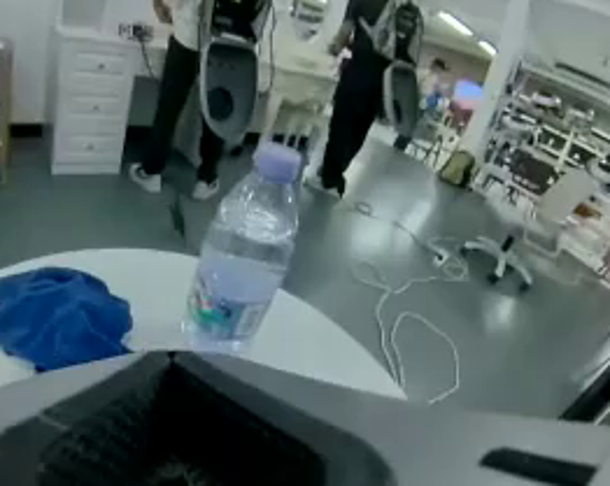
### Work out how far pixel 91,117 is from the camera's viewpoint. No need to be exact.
Pixel 91,117 sits about 143 centimeters away.

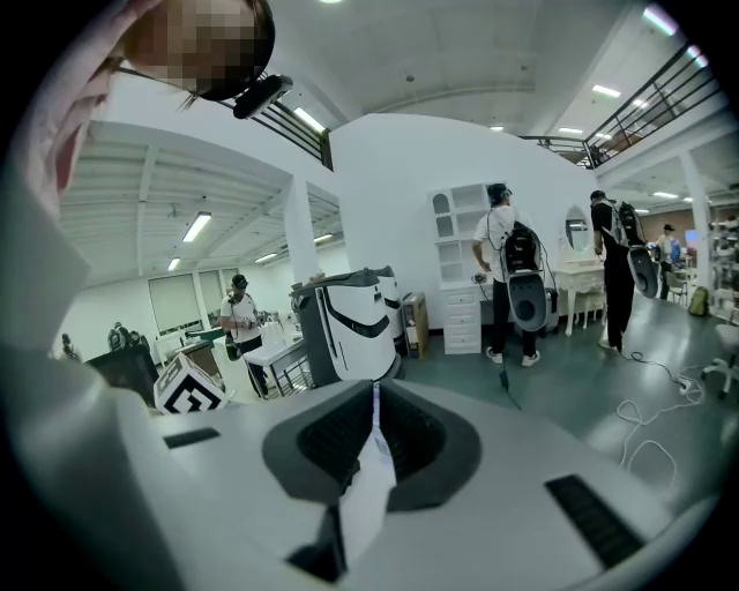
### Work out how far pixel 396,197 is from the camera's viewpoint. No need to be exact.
Pixel 396,197 sits about 217 centimeters away.

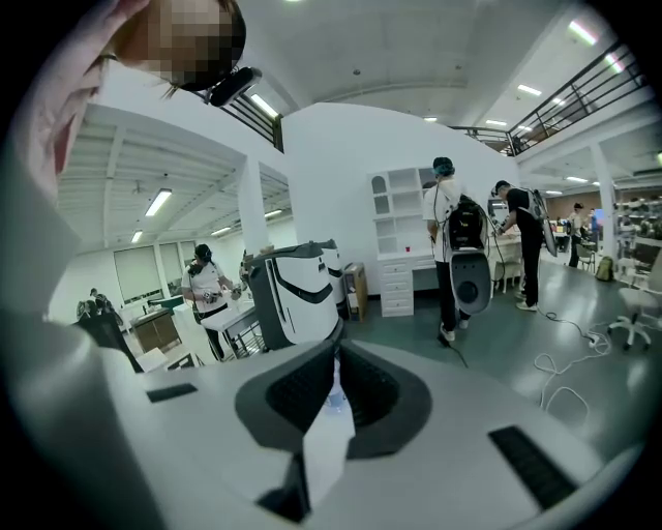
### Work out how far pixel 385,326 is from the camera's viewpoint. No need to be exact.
Pixel 385,326 sits about 167 centimeters away.

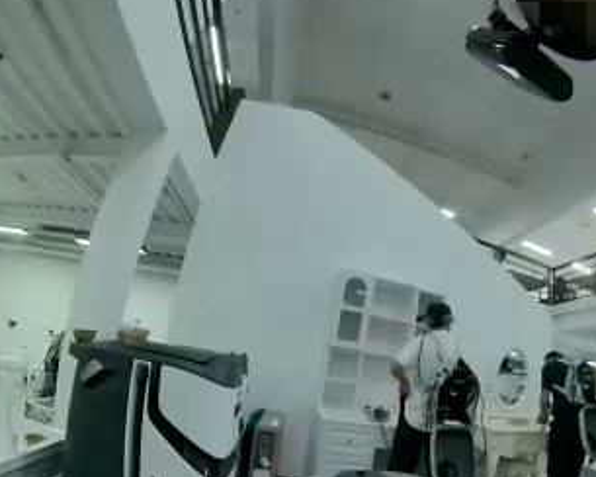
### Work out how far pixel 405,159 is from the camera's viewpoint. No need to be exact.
Pixel 405,159 sits about 641 centimeters away.

